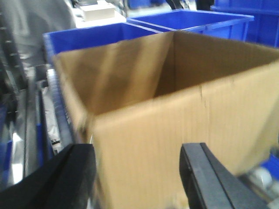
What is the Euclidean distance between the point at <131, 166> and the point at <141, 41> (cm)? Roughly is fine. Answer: Somewhere around 37 cm.
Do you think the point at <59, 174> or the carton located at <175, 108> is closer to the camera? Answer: It looks like the point at <59, 174> is nearer.
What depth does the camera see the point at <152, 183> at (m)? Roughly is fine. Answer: I'd estimate 0.27 m.
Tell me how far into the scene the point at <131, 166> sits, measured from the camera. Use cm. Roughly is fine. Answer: It's about 24 cm away.
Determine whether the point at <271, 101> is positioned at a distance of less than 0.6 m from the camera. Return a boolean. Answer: True
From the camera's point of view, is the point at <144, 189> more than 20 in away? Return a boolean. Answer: False
